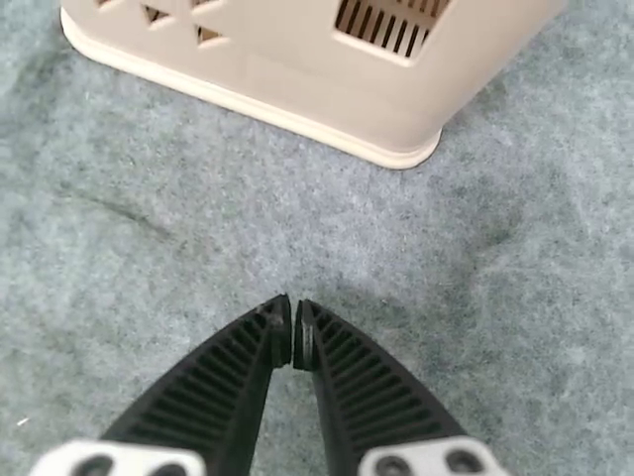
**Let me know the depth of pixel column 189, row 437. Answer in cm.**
The depth is 8.1cm.

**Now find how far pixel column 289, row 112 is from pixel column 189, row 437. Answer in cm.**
Just about 12.3cm.

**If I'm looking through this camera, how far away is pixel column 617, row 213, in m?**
It's roughly 0.183m from the lens.

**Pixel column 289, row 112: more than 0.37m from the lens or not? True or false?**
False

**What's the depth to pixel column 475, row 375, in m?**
Somewhere near 0.158m.

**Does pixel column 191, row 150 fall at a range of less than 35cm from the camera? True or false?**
True

